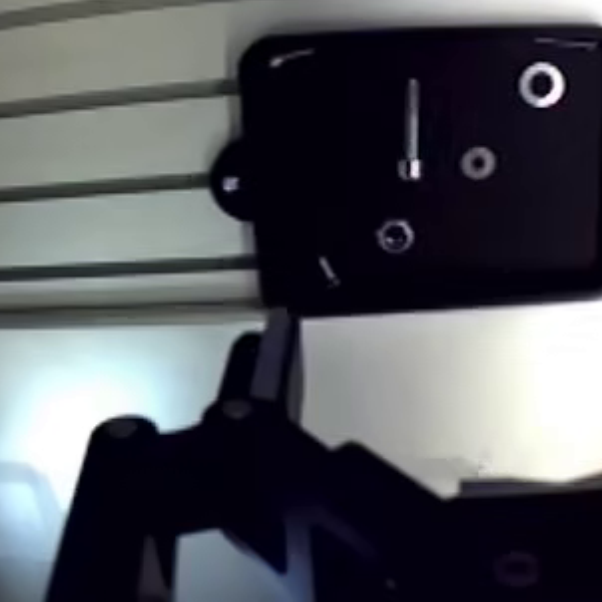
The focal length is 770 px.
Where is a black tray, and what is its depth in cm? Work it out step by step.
Pixel: (561, 222)
Edges: (424, 28), (438, 307)
Size in pixels = √((438 - 424)² + (307 - 28)²) = 279 px
Actual size ≈ 15.2 cm
Distance = focal length × actual size / size in pixels = 770 × 15.2 / 279 = 41.9 cm
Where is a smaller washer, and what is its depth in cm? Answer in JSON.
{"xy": [477, 162], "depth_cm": 40.2}
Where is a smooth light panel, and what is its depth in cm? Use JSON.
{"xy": [112, 393], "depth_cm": 45.0}
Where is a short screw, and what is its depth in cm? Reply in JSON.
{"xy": [327, 268], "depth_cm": 42.0}
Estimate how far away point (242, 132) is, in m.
0.385
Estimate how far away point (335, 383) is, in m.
0.449
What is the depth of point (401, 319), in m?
0.433
